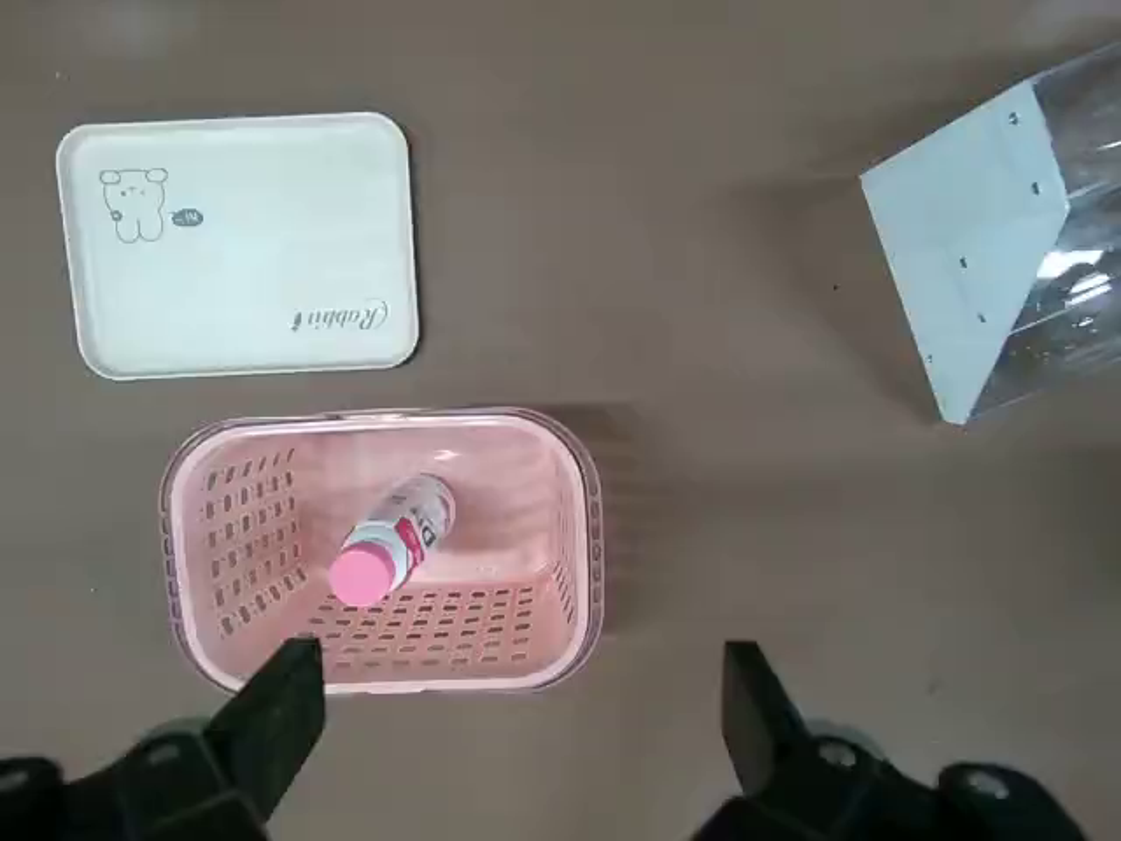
width of the cream tray at pixel (237, 242)?
a. 17.5 inches
b. 4.4 inches
c. 8.8 inches
c. 8.8 inches
What is the length of the cream tray at pixel (237, 242) at its widest or tallest, whichever is longer?
a. 6.0 inches
b. 25.6 inches
c. 12.4 inches
d. 52.7 inches
c. 12.4 inches
How far does the camera sit from the cream tray at pixel (237, 242)?
a. 23.7 inches
b. 14.8 inches
a. 23.7 inches
